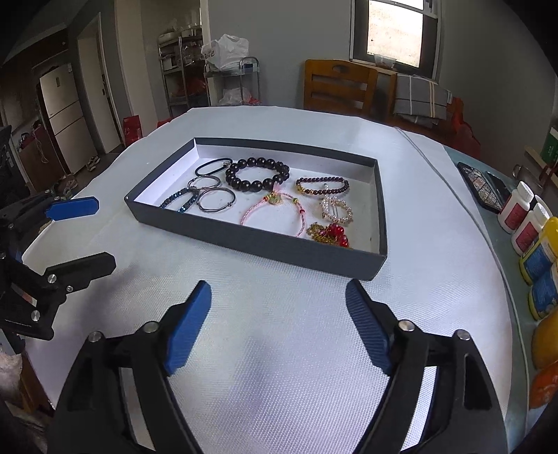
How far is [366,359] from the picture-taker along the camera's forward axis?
136 millimetres

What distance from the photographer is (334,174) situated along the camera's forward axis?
297 millimetres

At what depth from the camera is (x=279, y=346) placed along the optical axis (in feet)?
0.49

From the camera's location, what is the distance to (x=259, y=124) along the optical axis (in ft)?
1.50

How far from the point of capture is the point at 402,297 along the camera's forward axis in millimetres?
171

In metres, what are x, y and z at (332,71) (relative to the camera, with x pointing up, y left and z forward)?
(0.861, -0.305, 0.916)

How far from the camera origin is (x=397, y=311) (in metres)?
0.16

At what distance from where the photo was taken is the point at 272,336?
15.5 centimetres

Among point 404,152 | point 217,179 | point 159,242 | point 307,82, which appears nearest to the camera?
point 159,242

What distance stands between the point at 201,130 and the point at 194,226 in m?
0.36

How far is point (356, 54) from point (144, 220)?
1350mm

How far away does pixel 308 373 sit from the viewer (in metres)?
0.13

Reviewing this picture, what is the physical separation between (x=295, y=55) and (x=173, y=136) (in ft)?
3.20

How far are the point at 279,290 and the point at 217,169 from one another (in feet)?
0.70

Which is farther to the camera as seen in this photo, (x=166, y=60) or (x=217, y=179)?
(x=166, y=60)

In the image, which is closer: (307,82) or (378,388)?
(378,388)

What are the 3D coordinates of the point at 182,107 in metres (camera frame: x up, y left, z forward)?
(1.460, 1.120, 2.093)

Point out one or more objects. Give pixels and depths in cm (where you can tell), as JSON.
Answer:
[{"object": "pearl clip", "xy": [337, 210], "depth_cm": 24.9}, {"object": "black bead bracelet", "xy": [257, 175]}, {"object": "dark grey tray", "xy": [255, 244], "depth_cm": 19.4}, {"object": "pink cord bracelet", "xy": [276, 211]}, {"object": "red-gold ornament", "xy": [330, 235], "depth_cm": 21.5}, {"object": "dark flat case", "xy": [485, 189]}]
